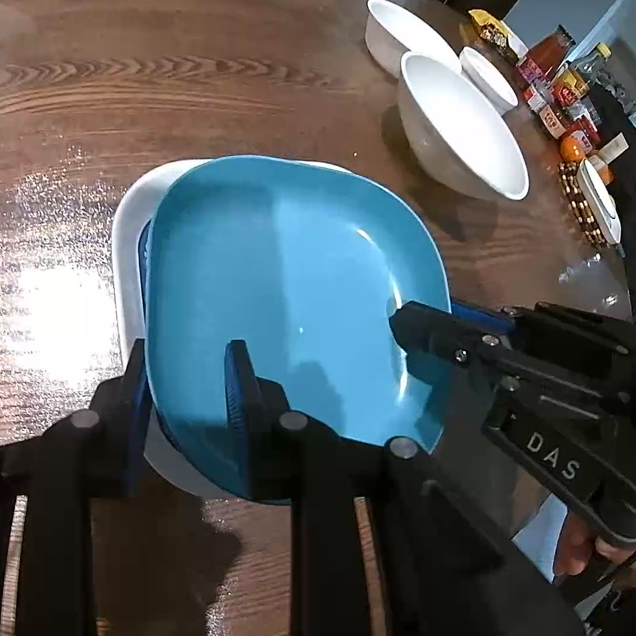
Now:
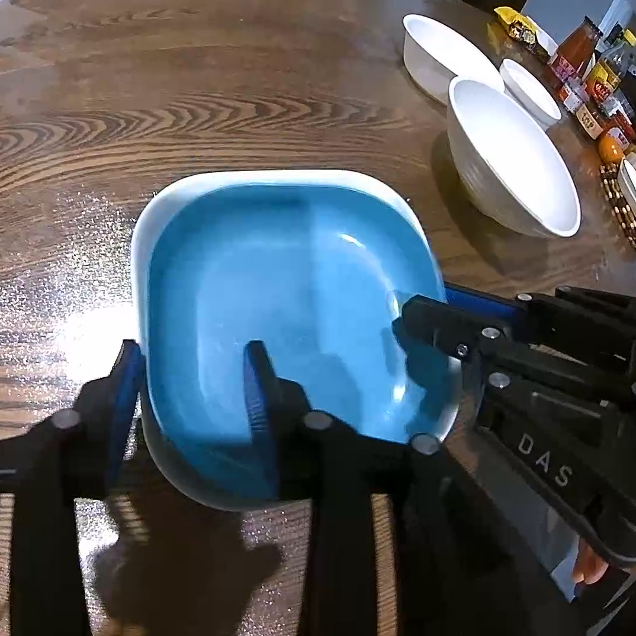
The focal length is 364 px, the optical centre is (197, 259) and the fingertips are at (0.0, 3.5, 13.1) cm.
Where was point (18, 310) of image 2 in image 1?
out of view
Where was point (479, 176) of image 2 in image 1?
[429, 143]
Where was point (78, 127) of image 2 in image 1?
[50, 69]
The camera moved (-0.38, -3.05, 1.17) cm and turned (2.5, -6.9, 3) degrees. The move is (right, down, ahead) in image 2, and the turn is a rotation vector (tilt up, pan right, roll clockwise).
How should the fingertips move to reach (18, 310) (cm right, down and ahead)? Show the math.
In image 1: out of view, so can't triangulate
Depth ≈ 16.2 cm
Right of the camera ≈ -8.8 cm
Down from the camera ≈ 2.5 cm
Offset = (right, down, depth) - fingertips = (-8.8, 2.5, 16.2) - (0.0, 3.5, 13.1) = (-8.8, -1.0, 3.1) cm
If I closed now, would that point be between the fingertips? no
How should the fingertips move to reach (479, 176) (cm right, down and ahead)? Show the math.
In image 1: (429, 143)
Lens distortion: too large to triangulate
Depth ≈ 16.6 cm
Right of the camera ≈ 16.9 cm
Down from the camera ≈ -5.0 cm
Offset = (right, down, depth) - fingertips = (16.9, -5.0, 16.6) - (0.0, 3.5, 13.1) = (16.9, -8.5, 3.5) cm
If I closed now, would that point be between the fingertips? no
